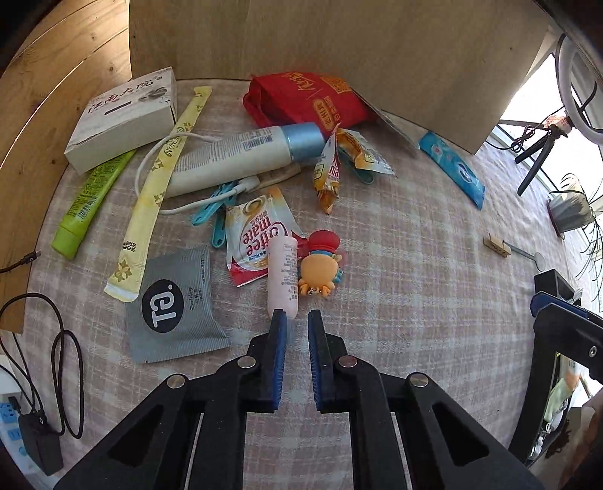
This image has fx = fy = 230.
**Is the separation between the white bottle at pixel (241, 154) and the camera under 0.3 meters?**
yes

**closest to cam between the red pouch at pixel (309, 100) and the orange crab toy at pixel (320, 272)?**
the orange crab toy

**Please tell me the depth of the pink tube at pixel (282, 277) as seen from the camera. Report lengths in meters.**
0.141 meters

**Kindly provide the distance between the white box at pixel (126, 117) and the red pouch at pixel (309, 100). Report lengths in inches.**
6.7 inches

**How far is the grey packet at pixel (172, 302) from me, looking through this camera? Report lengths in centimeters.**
13.7 centimeters

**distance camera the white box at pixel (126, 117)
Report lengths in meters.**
0.135 meters

